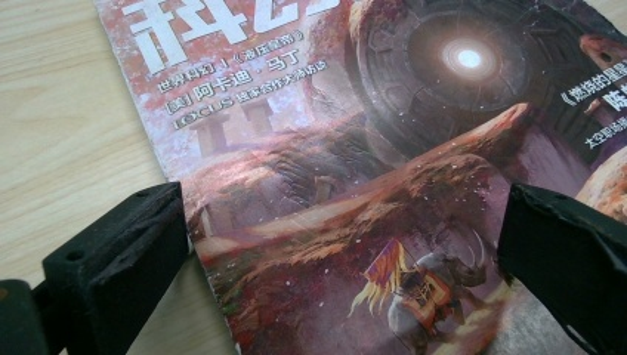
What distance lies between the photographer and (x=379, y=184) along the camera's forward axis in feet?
0.34

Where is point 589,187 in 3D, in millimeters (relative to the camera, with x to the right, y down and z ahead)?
(93, 3, 107)

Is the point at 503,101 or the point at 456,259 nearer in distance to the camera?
the point at 456,259

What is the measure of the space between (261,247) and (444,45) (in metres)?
0.12

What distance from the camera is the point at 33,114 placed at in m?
0.12

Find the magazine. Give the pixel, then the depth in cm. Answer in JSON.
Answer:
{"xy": [355, 148], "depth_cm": 11.0}

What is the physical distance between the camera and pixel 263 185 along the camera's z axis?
0.10 metres

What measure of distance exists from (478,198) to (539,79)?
6.8 centimetres

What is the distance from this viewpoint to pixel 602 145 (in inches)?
4.56

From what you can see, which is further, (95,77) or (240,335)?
(95,77)

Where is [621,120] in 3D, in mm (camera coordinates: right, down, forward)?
(118, -22, 122)

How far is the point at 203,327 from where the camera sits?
8.8 cm

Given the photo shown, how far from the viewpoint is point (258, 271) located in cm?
9.2

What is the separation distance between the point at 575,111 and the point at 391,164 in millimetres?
80

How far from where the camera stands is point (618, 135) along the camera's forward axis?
0.389 ft

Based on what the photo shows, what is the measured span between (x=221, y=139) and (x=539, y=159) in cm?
11.1

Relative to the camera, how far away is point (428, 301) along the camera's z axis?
91 millimetres

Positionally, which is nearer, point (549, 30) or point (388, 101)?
point (388, 101)
